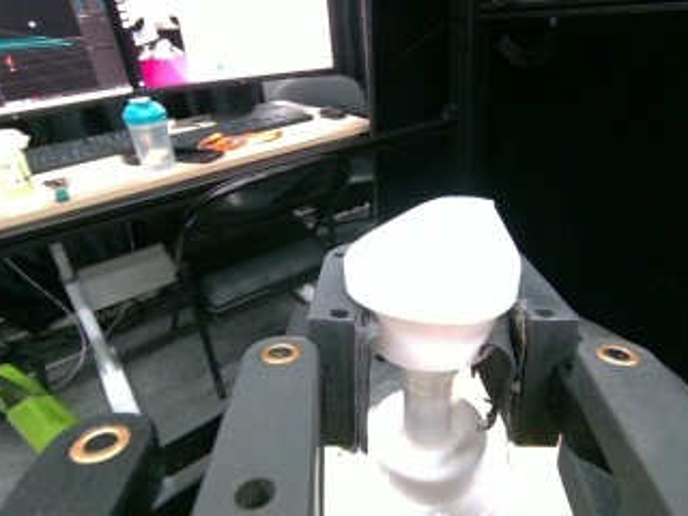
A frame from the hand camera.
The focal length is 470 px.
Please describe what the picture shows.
A dark gripper holds a white object in the foreground, while a desk with monitors, a bottle with a blue lid and other items stands behind it beside a black folding chair.
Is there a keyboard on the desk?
Yes, there is.
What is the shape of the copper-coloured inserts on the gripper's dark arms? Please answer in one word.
Round
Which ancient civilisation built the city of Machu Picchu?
The Inca civilisation
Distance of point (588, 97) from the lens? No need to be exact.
Around 109 centimetres
